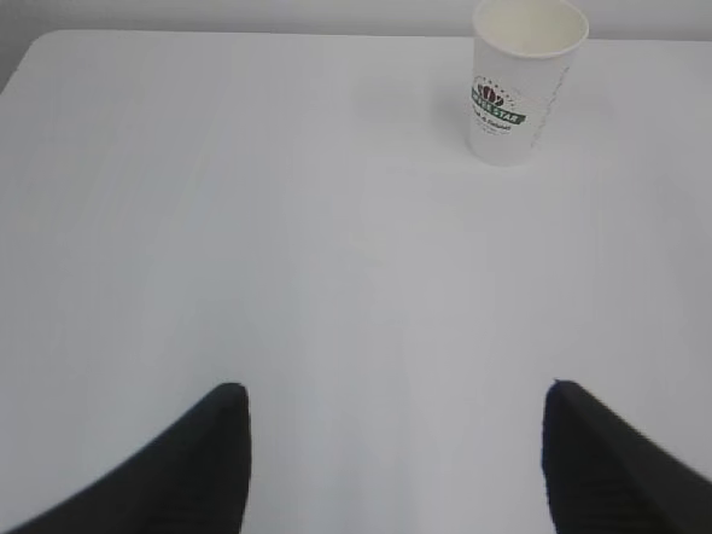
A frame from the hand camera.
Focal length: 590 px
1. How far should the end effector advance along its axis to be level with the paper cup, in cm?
Approx. 42.6 centimetres.
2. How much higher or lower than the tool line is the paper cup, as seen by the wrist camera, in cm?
It's 7.4 centimetres up.
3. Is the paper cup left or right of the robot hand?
Easy: right.
